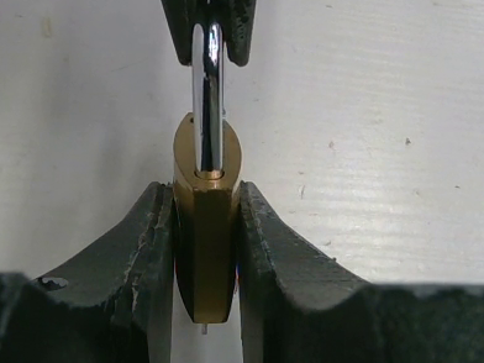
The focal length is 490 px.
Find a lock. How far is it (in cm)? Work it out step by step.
Pixel: (205, 141)
Opposite edges: (174, 156), (241, 156)
Size in pixels = 241 − 174 = 67 px
Real size ≈ 1.6 cm
Distance = focal length × real size / size in pixels = 490 × 1.6 / 67 = 11.7 cm
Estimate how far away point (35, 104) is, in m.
0.175
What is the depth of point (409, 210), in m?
0.171
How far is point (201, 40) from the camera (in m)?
0.110
